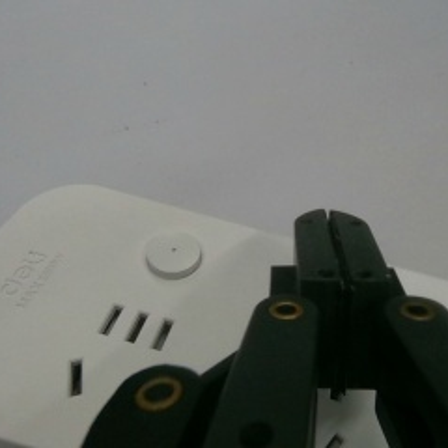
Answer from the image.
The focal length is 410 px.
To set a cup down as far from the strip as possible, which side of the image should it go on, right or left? Right
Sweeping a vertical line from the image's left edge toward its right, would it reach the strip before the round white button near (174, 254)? Yes
